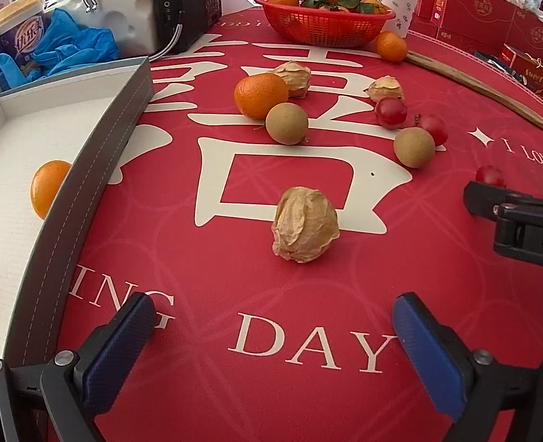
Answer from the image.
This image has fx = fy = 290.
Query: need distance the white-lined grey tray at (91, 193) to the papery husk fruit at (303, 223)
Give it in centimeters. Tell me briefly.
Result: Approximately 11.7 cm.
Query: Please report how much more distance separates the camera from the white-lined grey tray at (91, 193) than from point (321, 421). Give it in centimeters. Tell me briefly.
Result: By about 5.1 cm.
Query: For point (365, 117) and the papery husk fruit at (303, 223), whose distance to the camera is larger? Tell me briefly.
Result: Farther: point (365, 117)
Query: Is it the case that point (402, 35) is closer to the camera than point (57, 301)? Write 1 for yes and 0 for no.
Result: 0
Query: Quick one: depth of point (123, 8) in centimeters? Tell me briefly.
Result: It's roughly 22.4 cm from the lens.
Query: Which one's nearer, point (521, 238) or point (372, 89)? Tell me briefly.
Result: Point (521, 238) is nearer the lens.
